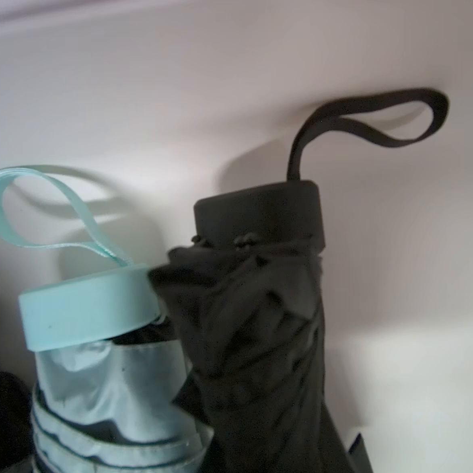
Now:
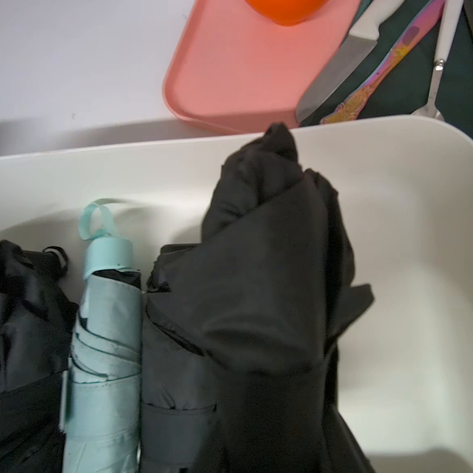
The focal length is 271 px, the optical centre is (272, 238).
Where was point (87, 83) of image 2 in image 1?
out of view
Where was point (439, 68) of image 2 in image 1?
out of view
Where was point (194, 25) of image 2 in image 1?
out of view
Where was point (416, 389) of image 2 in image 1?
out of view
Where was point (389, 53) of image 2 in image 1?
out of view
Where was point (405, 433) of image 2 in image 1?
out of view
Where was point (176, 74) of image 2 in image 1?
out of view
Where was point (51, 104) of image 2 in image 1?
out of view
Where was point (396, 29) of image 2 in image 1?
out of view
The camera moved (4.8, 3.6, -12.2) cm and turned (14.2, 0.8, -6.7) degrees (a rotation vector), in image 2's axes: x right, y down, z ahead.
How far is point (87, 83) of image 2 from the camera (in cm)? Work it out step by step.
In image 1: out of view, so can't triangulate
Depth ≈ 28.4 cm
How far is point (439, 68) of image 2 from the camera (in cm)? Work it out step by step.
In image 1: out of view, so can't triangulate
Depth ≈ 24.2 cm
